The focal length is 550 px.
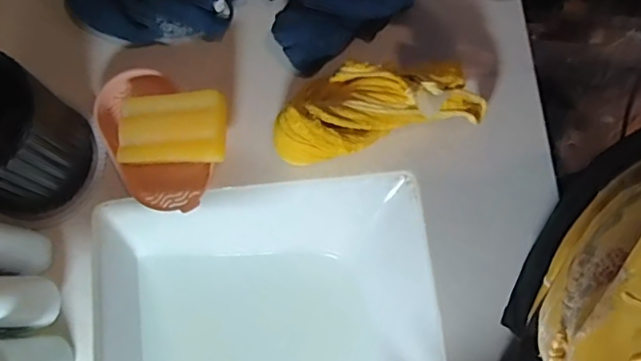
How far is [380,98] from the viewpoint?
51.0 centimetres

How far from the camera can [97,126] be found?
0.541 meters

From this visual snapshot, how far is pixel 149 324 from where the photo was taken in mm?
617

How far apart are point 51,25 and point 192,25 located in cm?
15.6

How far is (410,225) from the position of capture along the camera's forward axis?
1.877 ft

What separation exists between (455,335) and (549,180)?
0.179 metres

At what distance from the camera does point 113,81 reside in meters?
0.553

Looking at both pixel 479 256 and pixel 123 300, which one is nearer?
pixel 479 256

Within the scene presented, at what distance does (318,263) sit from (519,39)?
31.7 cm

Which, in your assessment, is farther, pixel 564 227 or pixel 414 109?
pixel 414 109

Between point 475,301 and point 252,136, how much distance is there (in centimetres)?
28.2

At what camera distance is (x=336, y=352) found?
24.56 inches

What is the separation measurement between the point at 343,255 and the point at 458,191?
5.82 inches

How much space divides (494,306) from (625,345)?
0.869ft

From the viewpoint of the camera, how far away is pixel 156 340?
616mm

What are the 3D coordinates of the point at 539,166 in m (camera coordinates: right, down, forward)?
(0.217, -0.013, 0.552)

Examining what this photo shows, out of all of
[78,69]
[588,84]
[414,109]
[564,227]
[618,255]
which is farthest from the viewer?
[588,84]

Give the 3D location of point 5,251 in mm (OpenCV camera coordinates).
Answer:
(-256, 57, 434)

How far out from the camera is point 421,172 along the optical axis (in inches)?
21.84

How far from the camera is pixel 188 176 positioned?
0.549 m

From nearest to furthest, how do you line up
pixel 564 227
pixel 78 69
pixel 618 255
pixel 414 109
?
pixel 618 255, pixel 564 227, pixel 414 109, pixel 78 69

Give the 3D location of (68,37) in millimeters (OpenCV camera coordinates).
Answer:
(-268, -151, 579)

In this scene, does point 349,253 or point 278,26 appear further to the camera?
point 349,253
